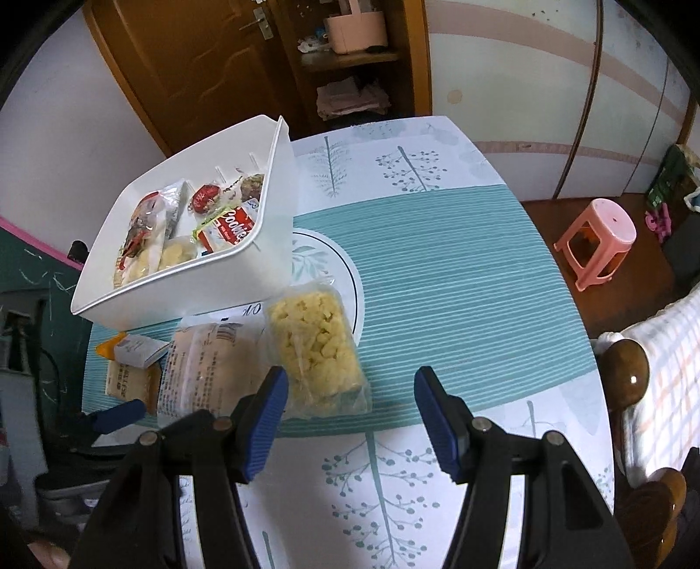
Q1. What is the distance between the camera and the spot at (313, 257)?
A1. ~255 millimeters

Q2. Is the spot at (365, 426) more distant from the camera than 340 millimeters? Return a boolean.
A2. false

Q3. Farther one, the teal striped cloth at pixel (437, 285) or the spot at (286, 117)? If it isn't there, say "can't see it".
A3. the spot at (286, 117)

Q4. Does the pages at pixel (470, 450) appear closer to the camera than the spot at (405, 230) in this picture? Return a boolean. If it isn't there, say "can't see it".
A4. can't see it

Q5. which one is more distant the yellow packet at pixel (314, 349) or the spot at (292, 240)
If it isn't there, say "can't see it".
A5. the spot at (292, 240)

